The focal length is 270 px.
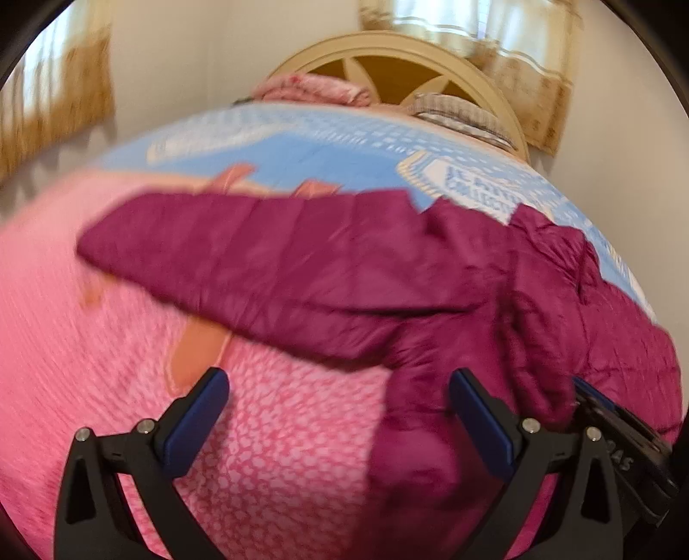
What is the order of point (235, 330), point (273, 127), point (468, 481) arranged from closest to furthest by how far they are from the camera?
1. point (468, 481)
2. point (235, 330)
3. point (273, 127)

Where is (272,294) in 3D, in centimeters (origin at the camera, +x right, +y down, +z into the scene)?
(-3.5, 0.1, 14.2)

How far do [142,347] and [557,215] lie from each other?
2.313ft

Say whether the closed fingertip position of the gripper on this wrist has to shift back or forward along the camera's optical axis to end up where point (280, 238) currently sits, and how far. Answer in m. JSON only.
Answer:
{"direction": "forward", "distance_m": 0.050}

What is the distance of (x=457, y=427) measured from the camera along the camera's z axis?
0.095 m

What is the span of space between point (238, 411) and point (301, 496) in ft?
0.159

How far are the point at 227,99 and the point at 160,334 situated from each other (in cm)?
210.4

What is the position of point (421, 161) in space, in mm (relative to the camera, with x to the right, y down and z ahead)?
(161, -251, 438)

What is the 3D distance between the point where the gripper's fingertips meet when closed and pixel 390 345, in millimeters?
29

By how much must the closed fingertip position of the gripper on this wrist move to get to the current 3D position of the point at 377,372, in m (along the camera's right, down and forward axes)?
(0.021, 0.006, 0.001)

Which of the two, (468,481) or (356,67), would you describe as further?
(356,67)

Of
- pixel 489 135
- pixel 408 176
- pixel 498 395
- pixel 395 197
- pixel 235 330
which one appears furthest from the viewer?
pixel 489 135

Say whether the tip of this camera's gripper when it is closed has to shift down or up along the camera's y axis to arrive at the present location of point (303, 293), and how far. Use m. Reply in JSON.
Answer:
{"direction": "up", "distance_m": 0.035}

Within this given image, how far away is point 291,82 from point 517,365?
133.7 centimetres

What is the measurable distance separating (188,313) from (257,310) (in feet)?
0.159

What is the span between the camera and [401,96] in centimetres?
122.8

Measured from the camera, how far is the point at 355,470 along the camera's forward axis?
95 mm

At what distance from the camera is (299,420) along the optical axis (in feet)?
0.355

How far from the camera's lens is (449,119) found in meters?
1.027

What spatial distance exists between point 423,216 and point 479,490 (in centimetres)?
17.7

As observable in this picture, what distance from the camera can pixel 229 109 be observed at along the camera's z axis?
78.9 cm

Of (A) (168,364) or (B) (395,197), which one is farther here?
(B) (395,197)

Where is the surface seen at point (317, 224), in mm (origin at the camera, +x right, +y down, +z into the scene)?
(-14, -50, 187)

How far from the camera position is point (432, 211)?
0.217 m

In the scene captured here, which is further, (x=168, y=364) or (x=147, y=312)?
(x=147, y=312)

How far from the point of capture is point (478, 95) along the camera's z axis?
1.058 meters

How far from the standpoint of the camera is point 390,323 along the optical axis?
13.2 cm
